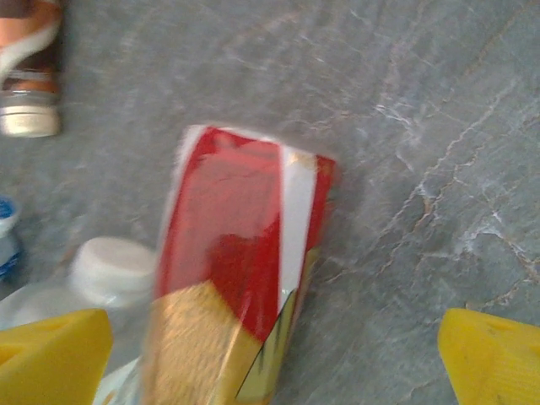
The white cap near (113, 267) doesn't move. Which way, right or left, does the red-and-gold labelled bottle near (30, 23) need to travel in the image to reach it? Answer: right
fingertips past the red-and-gold labelled bottle after moving the gripper 80mm forward? True or false? Answer: False.
In comparison to the white cap near (113, 267), how is the red-and-gold labelled bottle placed relative to the camera: farther or closer? Answer: farther
Image-space vertical direction needed to move the red-and-gold labelled bottle onto the white cap near (113, 267): up or down? Answer: down
